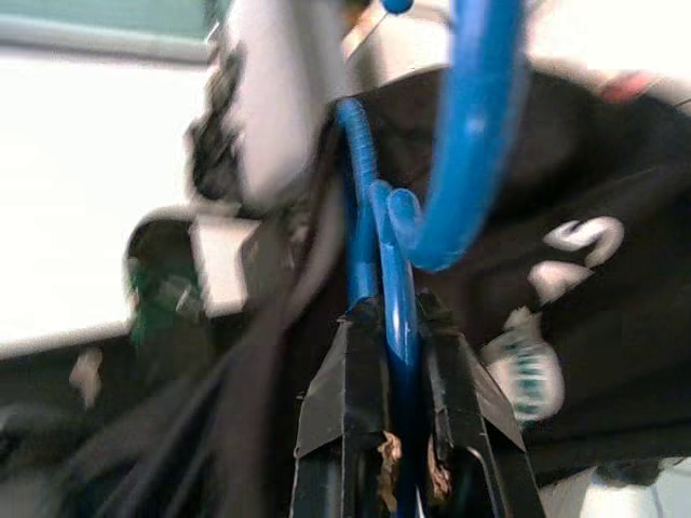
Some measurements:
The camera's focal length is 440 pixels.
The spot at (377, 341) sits 3 inches from the camera.
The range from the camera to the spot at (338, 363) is 3 inches.
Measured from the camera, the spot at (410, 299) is 3 inches away.
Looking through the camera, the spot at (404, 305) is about 3 inches away.
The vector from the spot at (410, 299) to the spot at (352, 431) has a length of 1 inch.
